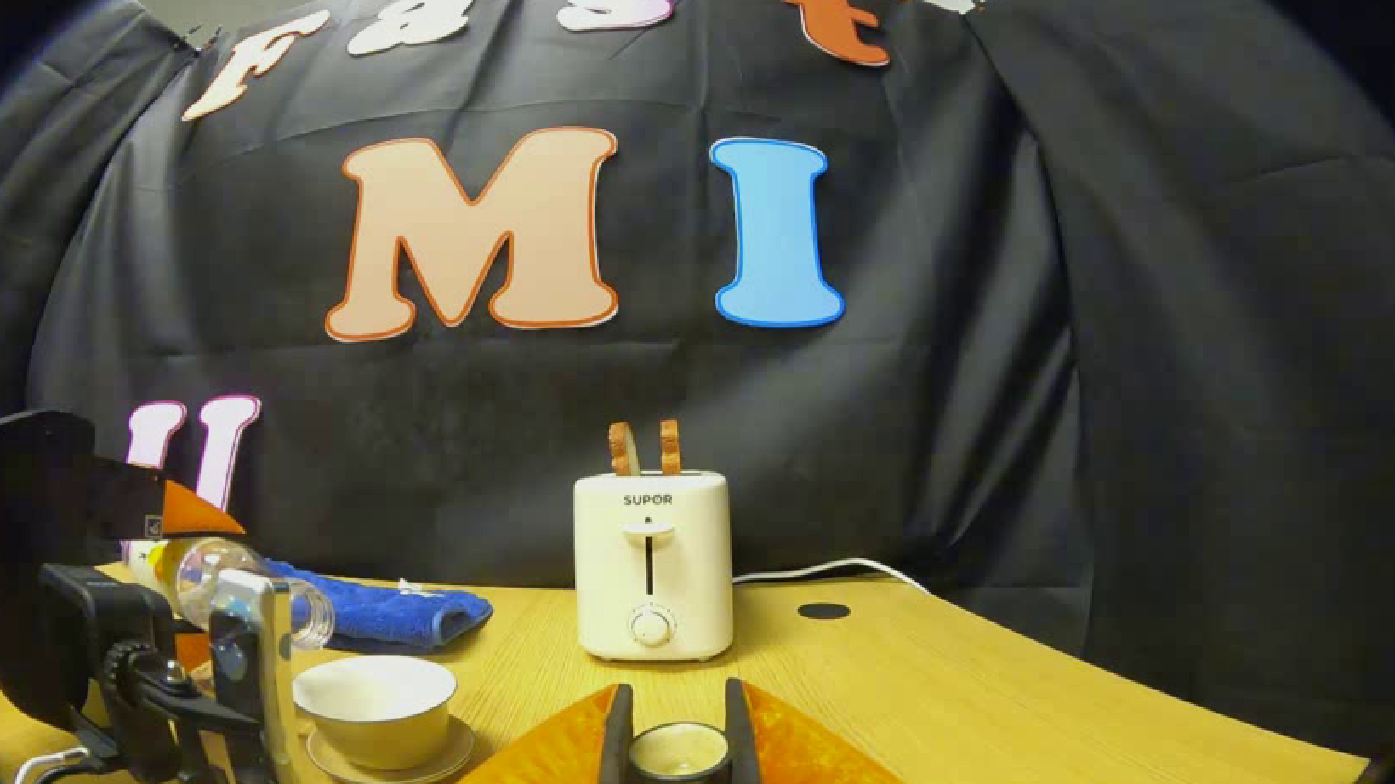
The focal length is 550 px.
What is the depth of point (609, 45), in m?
0.67
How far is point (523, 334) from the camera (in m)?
0.66
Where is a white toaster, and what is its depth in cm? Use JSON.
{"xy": [652, 519], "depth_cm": 42.6}
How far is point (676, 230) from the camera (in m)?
0.68
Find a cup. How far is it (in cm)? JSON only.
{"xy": [371, 701], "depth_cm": 23.6}
